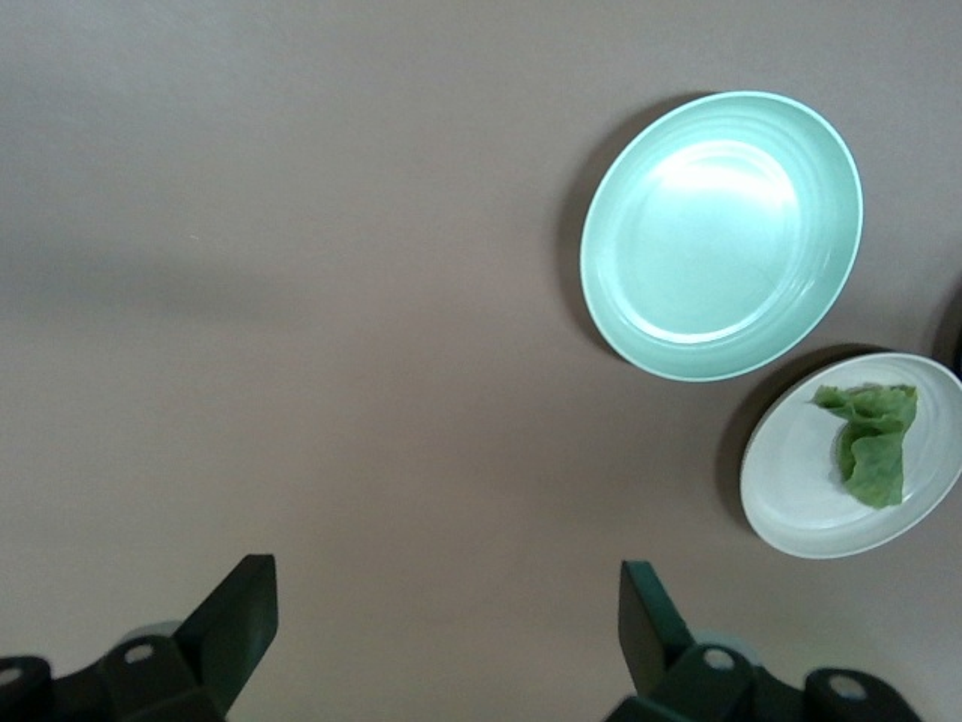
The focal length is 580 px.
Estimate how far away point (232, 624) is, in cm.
12.5
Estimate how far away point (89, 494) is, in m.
0.458
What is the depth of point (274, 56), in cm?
35.2
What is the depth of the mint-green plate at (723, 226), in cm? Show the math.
True size ≈ 19.8 cm
Edge pixels: (652, 372), (789, 99)
Apparent size = √((789 - 652)² + (372 - 99)²) = 305 px
Distance = focal length · true size / apparent size = 580 · 19.8 / 305 = 37.7 cm
